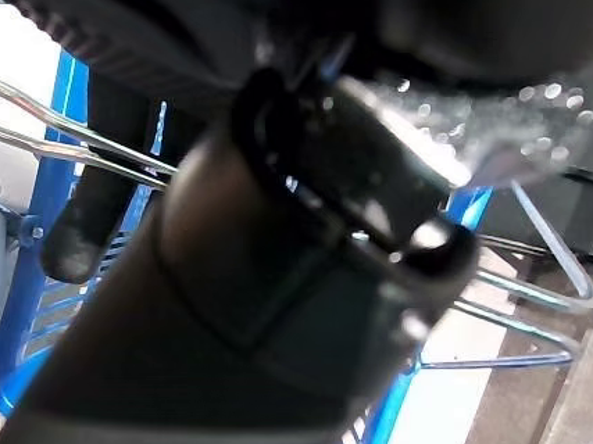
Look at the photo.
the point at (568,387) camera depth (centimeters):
72.6
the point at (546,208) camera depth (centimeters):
61.4
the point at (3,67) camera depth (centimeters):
47.7
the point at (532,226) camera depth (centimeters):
60.9
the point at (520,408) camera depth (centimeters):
78.7
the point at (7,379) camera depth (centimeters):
27.3
